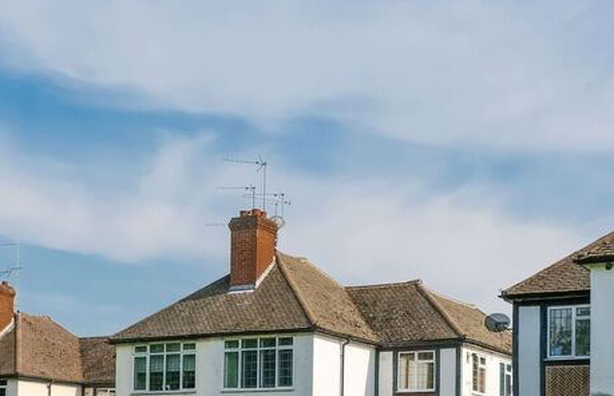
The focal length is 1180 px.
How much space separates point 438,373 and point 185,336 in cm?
809

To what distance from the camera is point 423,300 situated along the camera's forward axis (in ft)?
129

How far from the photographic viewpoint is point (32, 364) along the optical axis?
157 feet

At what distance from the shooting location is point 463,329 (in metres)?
37.9

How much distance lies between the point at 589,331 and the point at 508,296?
2073 millimetres

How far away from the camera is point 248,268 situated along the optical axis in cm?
3848

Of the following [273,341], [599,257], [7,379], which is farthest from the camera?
[7,379]

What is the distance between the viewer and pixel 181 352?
37608 mm

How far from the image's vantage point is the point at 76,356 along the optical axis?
5149cm

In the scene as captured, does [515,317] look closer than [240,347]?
Yes

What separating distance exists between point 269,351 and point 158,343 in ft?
14.2

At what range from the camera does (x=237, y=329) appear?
3631cm

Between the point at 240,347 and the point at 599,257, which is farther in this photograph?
the point at 240,347

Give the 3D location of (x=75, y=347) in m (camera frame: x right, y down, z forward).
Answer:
(-10.38, 6.68, 52.16)

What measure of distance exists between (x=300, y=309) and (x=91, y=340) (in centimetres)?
1988

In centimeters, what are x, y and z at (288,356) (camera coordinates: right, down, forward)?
(-57, 481, 3558)

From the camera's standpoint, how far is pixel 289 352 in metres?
35.6

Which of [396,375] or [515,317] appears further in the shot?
[396,375]

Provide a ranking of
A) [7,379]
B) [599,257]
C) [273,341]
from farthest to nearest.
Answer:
[7,379] → [273,341] → [599,257]

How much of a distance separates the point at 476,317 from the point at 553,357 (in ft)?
48.1

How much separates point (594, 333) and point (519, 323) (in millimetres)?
3550

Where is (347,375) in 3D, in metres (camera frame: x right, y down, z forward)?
(1.27, 5.58, 36.93)

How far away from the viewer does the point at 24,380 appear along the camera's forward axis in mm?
46952
